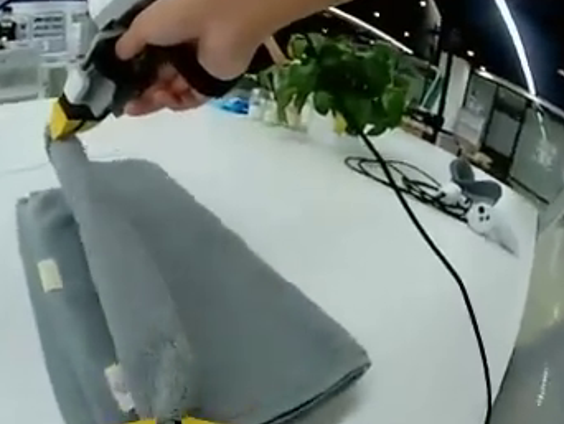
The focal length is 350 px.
How far off is point [333, 215] from whoever took this picture? Approximately 18.9 inches.
What's the range from the camera to point [238, 253]? Point [238, 253] sits about 11.9 inches away.
Point [307, 277] or point [263, 368], farther from camera? It's point [307, 277].
Estimate how far from the lens point [71, 43] is. The camera is 115.5 inches from point [71, 43].
Depth to point [203, 132], please. 28.3 inches, roughly.
